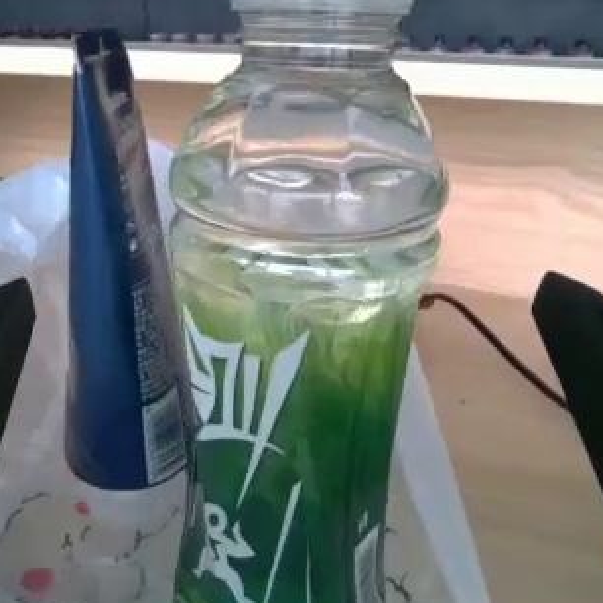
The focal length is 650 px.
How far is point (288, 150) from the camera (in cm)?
14.6
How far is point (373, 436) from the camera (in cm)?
17.3
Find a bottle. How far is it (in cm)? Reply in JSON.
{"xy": [308, 172], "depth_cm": 14.4}
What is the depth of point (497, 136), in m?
0.474
